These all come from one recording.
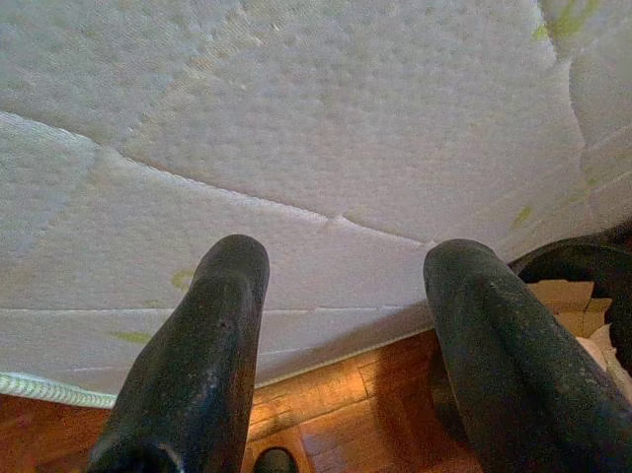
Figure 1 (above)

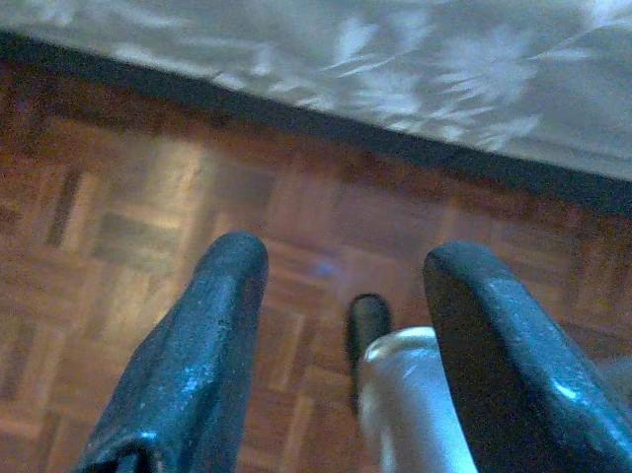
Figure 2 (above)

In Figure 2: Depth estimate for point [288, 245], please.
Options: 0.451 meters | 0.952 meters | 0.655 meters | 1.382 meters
0.655 meters
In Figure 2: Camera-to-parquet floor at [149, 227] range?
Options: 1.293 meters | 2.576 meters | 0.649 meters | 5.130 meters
0.649 meters
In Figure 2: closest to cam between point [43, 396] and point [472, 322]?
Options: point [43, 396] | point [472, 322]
point [472, 322]
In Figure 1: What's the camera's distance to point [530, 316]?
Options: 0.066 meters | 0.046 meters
0.066 meters
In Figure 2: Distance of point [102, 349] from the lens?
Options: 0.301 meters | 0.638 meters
0.638 meters
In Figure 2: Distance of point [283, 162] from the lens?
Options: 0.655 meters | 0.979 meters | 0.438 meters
0.655 meters
